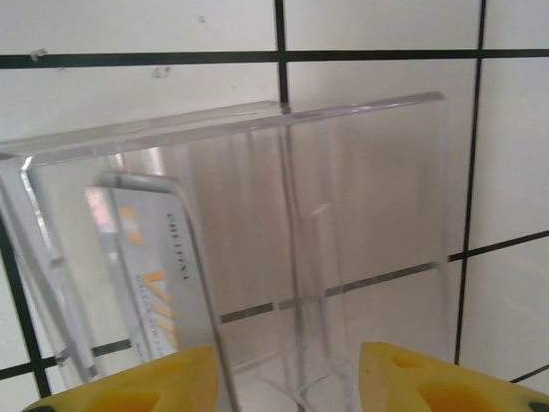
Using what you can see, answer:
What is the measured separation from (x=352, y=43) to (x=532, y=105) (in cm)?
11.3

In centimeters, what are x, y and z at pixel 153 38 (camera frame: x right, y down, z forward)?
(-3.9, -5.5, 13.0)

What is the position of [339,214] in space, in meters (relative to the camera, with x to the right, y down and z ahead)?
(0.028, 0.004, 0.172)

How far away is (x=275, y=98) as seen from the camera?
0.492ft

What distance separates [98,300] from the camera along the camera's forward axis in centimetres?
14.0

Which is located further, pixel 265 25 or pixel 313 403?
pixel 313 403

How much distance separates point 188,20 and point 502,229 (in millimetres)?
189

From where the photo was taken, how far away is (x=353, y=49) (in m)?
0.158

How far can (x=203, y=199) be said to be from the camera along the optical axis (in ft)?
0.483

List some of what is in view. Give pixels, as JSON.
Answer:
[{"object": "clear acrylic stand", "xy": [359, 205]}]

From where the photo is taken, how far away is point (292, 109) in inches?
6.03

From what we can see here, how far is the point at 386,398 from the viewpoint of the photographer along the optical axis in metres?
0.069

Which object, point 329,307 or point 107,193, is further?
point 329,307

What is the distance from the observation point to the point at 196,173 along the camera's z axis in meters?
0.144

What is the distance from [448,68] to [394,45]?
0.032 metres

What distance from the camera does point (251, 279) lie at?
162 mm

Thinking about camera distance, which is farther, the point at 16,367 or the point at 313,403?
the point at 313,403

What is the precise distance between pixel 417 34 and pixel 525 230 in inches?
5.17
